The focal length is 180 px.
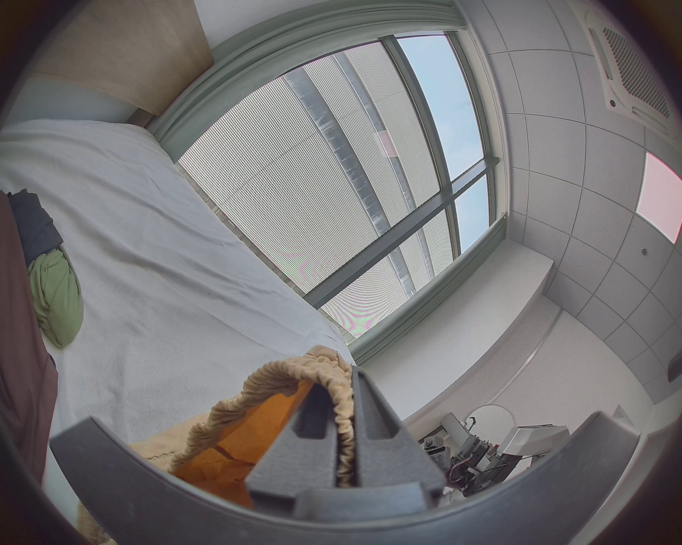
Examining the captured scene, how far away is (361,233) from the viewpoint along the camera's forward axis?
149.2 cm

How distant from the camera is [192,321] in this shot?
0.34m

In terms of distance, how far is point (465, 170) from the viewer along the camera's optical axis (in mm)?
1603

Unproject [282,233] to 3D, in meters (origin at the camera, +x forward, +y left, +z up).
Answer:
(1.226, 0.401, 0.273)

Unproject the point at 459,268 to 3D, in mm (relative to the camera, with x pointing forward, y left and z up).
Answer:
(1901, -1373, 54)

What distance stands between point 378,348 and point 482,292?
4.736ft

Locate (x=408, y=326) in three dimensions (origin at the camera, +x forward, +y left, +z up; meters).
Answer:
(1.964, -0.761, -0.609)

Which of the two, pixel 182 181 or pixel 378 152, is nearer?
pixel 182 181

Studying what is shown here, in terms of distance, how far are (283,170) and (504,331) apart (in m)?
2.50

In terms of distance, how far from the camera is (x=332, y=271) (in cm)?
155.6

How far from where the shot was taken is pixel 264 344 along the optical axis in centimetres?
54.7

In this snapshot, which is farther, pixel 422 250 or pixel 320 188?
pixel 422 250

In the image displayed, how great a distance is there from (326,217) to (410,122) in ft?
3.44

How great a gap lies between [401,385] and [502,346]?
149.1cm

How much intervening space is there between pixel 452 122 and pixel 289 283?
210.0cm

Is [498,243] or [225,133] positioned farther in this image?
[498,243]

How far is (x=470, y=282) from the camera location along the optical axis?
205.3cm

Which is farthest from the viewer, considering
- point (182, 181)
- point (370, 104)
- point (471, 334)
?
point (471, 334)

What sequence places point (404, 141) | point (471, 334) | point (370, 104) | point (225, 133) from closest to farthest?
point (225, 133) → point (370, 104) → point (404, 141) → point (471, 334)

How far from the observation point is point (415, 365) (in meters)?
1.77

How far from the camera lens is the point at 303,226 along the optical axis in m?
1.27

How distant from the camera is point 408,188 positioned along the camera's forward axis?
1454mm

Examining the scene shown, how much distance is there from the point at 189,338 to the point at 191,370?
7.4cm
